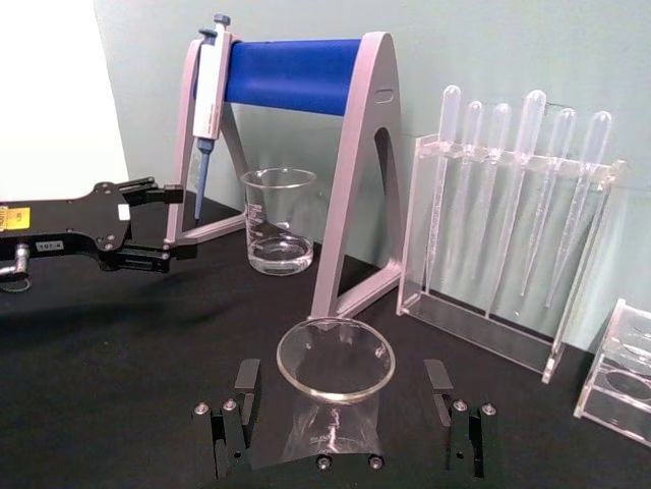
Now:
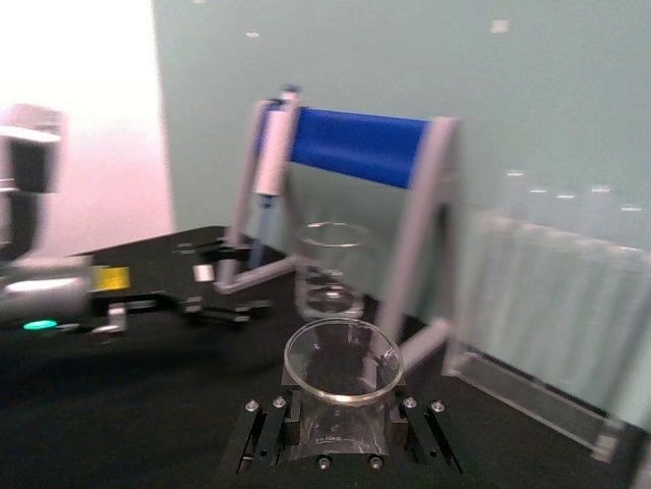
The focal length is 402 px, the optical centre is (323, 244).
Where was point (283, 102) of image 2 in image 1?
[212, 34]
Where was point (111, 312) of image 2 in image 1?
[16, 255]
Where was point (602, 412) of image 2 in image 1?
[551, 338]
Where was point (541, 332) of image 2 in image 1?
[490, 264]
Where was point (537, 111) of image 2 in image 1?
[478, 27]
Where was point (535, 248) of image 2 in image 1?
[480, 175]
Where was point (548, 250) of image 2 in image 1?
[493, 176]
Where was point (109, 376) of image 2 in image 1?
[39, 333]
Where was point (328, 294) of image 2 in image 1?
[278, 245]
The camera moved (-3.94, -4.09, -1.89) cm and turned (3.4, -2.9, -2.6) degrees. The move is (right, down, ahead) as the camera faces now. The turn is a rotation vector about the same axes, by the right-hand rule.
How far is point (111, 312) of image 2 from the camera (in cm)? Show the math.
In image 1: (16, 255)
Lens distortion: small
Without the rotation = (16, 255) rotated by (-3.4, 2.9, 2.6) degrees = (46, 265)
Disparity in x = 46 - 111 = -65 px
Pixels from centre = 46 - 323 = -277 px
Depth = (focal length · move right - pixels from centre · move ahead) / disparity = (402 · (-3.94) - (-277) · (-1.89)) / (-65) = (-1583.88 - 523.53) / (-65) = -2107.41 / (-65) = 32.4 cm
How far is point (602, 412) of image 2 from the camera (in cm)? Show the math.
In image 1: (551, 338)
Lens distortion: small
Without the rotation = (551, 338) rotated by (-3.4, 2.9, 2.6) degrees = (578, 378)
Disparity in y = 378 - 412 = -34 px
Pixels from centre = 378 - 244 = 134 px
Depth = (focal length · move down - pixels from centre · move ahead) / disparity = (402 · (-4.09) - 134 · (-1.89)) / (-34) = (-1644.18 - (-253.26)) / (-34) = -1390.92 / (-34) = 40.9 cm
